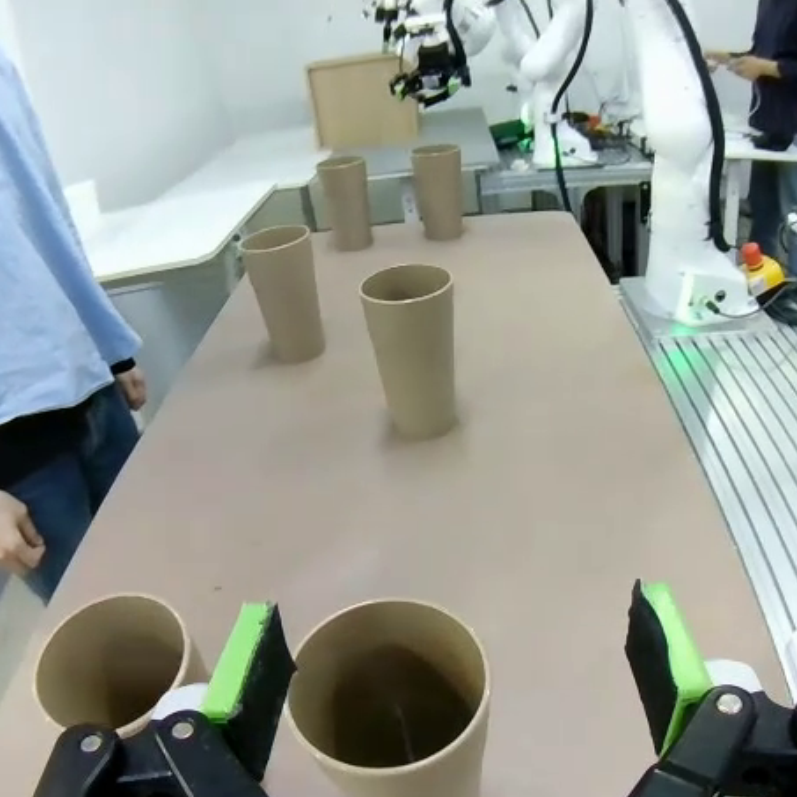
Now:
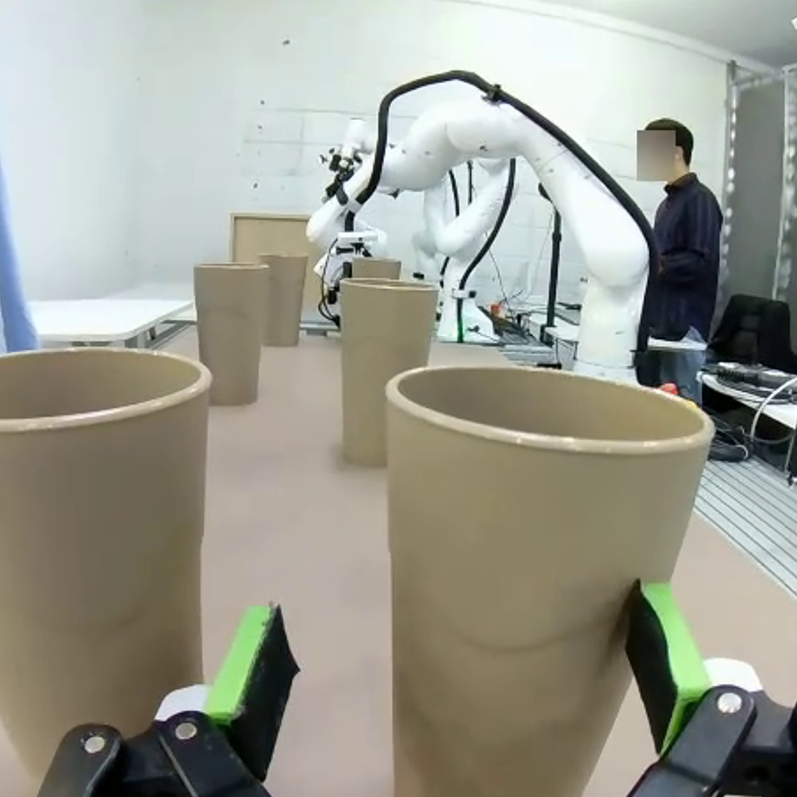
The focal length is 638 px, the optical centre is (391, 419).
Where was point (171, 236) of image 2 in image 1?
[256, 87]
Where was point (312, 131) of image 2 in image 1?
out of view
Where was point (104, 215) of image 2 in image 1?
[182, 88]
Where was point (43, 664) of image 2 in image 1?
hidden
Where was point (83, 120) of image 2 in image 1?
[135, 9]
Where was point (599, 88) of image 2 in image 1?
out of view
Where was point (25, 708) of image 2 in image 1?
hidden
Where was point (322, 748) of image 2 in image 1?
hidden
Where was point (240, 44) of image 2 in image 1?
out of view
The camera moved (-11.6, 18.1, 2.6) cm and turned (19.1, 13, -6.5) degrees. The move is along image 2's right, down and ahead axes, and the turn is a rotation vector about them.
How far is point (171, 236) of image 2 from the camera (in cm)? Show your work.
Same point in image 1: (256, 87)
Lens distortion: too large to triangulate
Estimated depth ≈ 350.8 cm
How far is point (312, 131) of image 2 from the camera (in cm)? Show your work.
Same point in image 1: out of view, so can't triangulate
Estimated depth ≈ 346.8 cm
